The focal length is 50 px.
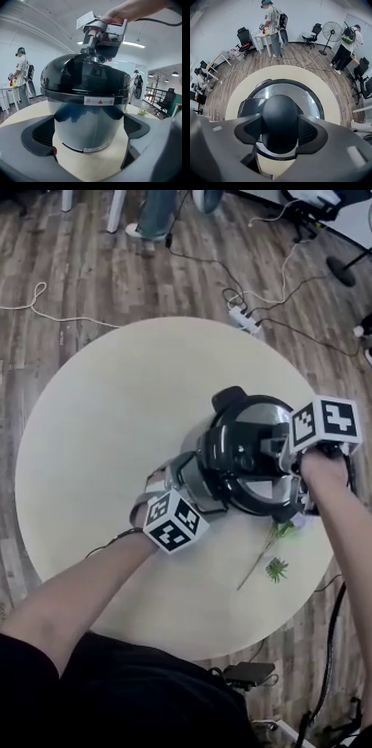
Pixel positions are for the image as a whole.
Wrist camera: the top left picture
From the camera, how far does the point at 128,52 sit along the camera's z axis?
108.50 inches

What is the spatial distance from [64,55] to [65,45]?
0.866 meters

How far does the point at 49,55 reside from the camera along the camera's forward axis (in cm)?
214.6

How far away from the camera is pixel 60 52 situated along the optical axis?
9.048ft

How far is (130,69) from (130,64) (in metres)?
0.324

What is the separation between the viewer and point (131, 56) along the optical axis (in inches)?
107.99

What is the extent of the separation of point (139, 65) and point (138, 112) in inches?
167.01

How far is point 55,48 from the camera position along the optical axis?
2.354 m

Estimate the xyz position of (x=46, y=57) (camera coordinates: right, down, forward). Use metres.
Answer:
(-2.330, -1.723, 2.033)

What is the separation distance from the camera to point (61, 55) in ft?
9.539

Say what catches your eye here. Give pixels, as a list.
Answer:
- cooker [89, 117]

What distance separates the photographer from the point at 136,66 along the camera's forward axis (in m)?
2.813

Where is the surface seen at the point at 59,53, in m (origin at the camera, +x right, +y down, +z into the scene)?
(-2.042, -2.398, 2.754)

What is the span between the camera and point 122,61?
9.971 ft
